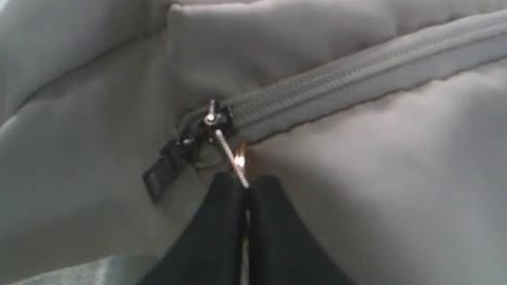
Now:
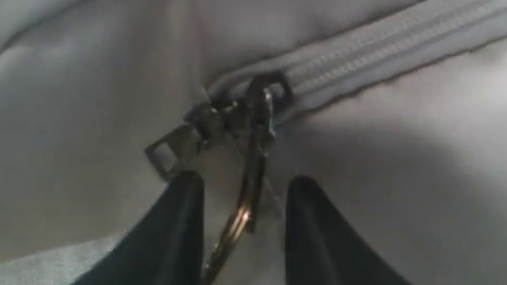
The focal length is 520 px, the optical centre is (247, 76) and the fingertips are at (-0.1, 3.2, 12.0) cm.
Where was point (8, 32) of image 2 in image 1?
[26, 92]
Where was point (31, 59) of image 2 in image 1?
[43, 112]
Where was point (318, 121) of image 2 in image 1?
[258, 151]
